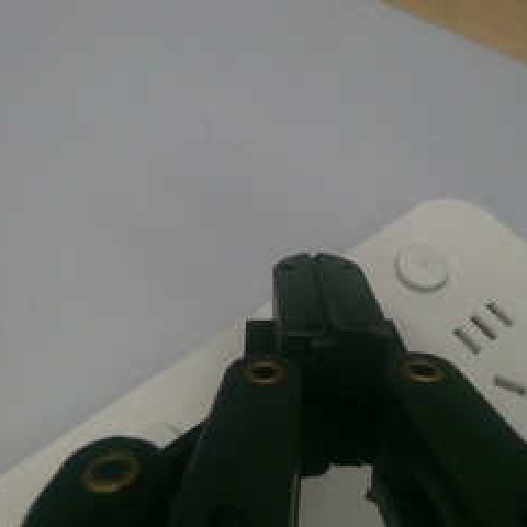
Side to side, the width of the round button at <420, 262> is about 0.6 inches.
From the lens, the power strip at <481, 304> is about 4.9 inches away.
